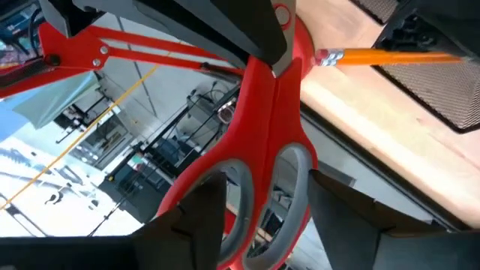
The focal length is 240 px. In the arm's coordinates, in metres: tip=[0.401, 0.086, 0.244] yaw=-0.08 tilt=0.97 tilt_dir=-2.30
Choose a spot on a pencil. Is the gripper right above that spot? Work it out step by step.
Pencil: at (390, 55)
Spot straight below the gripper: (397, 22)
Error right in the picture ≈ 0.008 m, ignoring height (the point only appears left of the landing spot because of the viewpoint)
Error up in the picture ≈ -0.024 m
Picture right, in the arm's axes = (cos(yaw), sin(yaw)) = (cos(-0.08), sin(-0.08)) = (0.997, -0.080)
Picture up, in the arm's axes = (-sin(yaw), cos(yaw)) = (0.080, 0.997)
Move = error right * picture right + error up * picture up = 0.008 * (0.997, -0.080) + (-0.024) * (0.080, 0.997) = (0.006, -0.025) m
New position = tip + move = (0.401, 0.086) + (0.006, -0.025) = (0.407, 0.061) m
Length of the move = sqrt(0.006^2 + (-0.025)^2) = 0.026 m
Lined up (within 0.02 m)? 0.026 >= 0.02, so no
